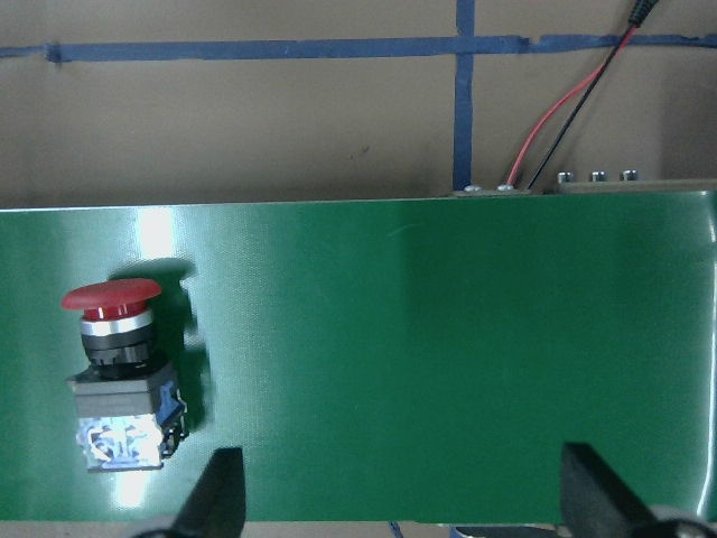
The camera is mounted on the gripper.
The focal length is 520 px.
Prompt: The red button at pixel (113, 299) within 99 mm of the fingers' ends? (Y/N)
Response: N

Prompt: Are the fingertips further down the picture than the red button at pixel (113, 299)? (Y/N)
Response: Y

